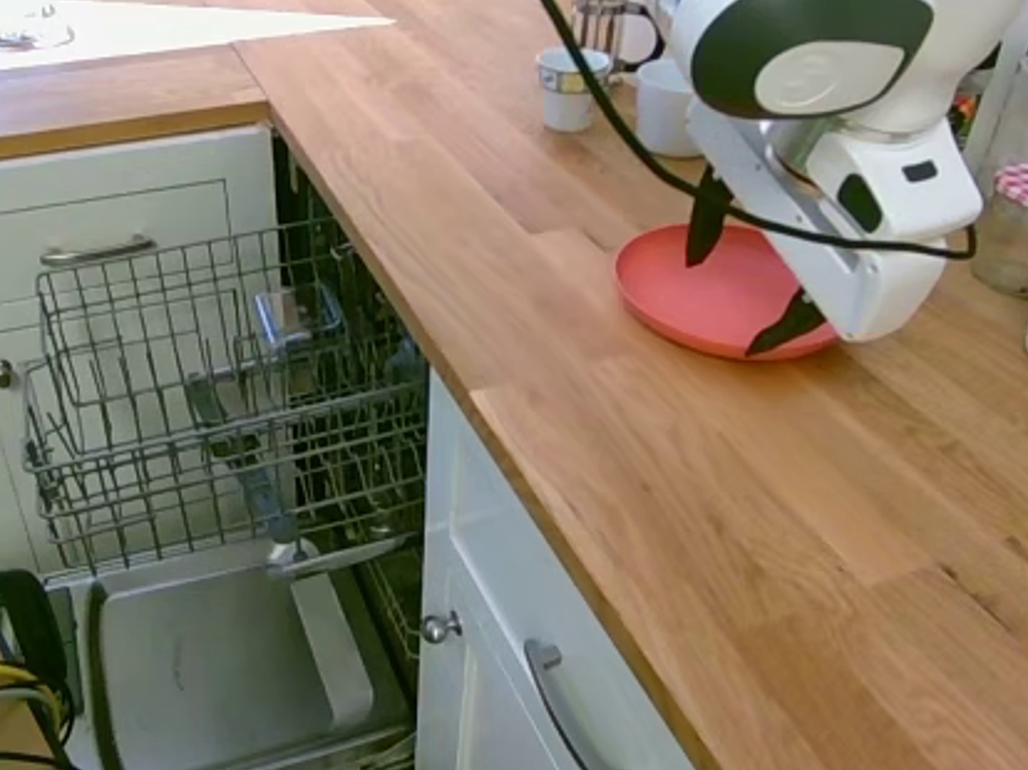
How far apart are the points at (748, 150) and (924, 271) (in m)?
0.13
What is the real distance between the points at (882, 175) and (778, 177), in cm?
8.9
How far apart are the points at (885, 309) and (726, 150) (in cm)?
15.2
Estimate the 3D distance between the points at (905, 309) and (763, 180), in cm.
11.6
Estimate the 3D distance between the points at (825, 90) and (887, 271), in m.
0.13
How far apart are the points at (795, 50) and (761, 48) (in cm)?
1.6
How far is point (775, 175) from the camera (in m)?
0.59
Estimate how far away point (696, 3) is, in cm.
44.6
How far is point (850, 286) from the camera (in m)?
0.56
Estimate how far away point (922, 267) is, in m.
0.52
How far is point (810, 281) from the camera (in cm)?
58.5
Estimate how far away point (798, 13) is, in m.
0.42
